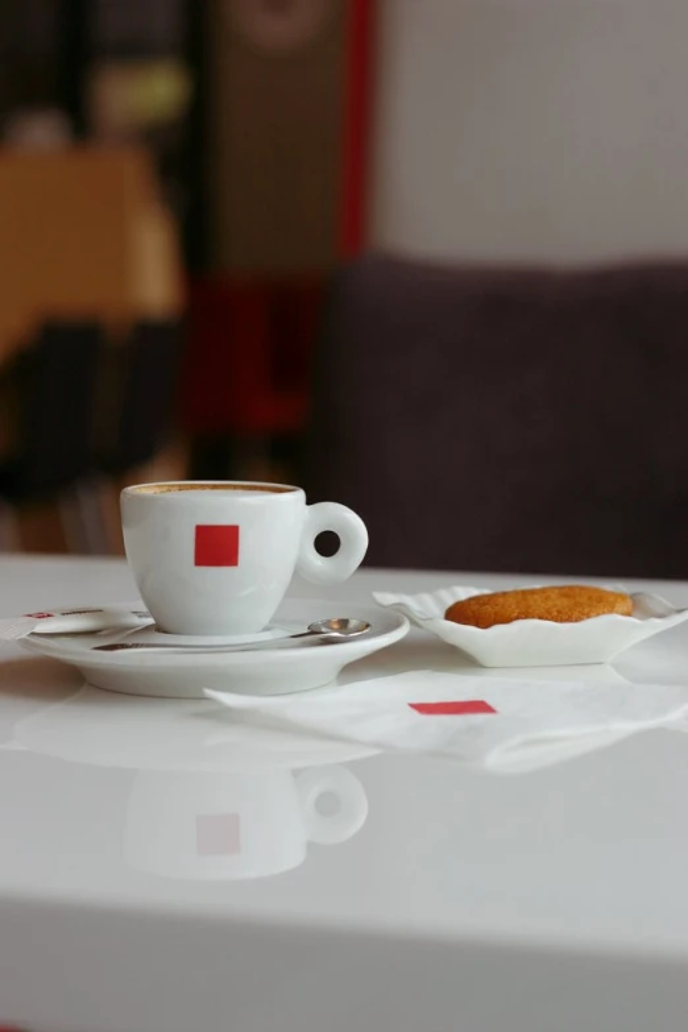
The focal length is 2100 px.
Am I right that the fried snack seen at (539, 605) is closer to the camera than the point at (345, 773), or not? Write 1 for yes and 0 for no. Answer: 0
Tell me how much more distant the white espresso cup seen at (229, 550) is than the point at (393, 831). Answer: 191 mm
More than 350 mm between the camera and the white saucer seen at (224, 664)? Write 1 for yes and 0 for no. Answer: 1
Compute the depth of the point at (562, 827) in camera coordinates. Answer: 611 mm
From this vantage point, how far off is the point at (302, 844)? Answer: 595 mm
